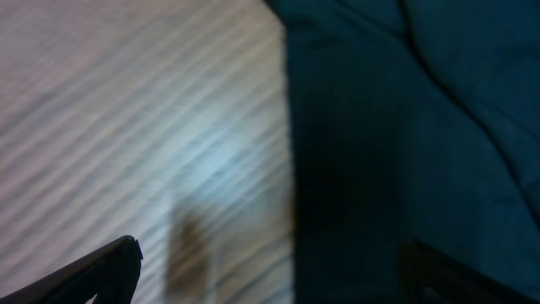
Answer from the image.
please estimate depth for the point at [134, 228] 136 millimetres
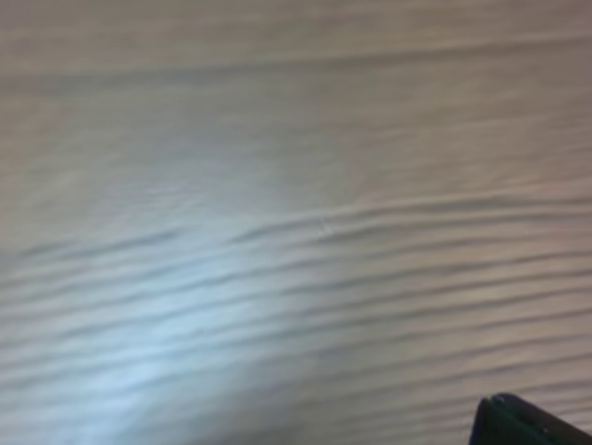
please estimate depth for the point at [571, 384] 289 millimetres
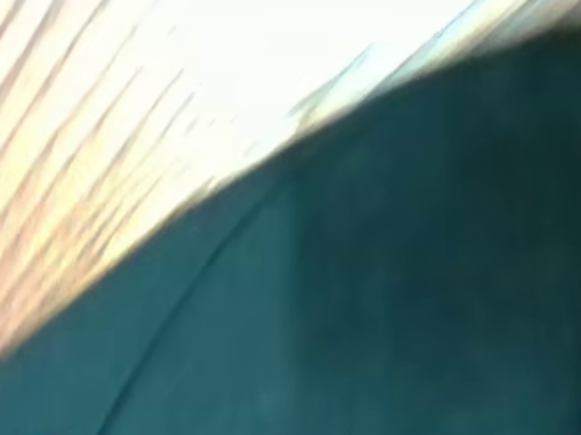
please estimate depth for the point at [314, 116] 177 millimetres
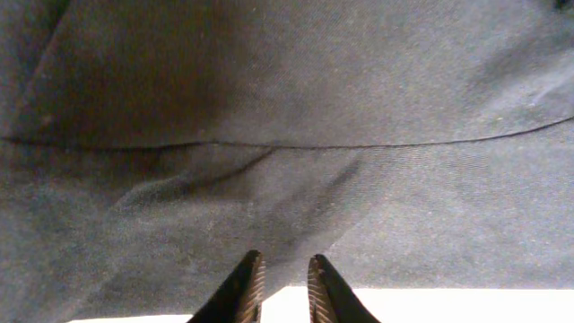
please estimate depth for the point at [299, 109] 107 millimetres
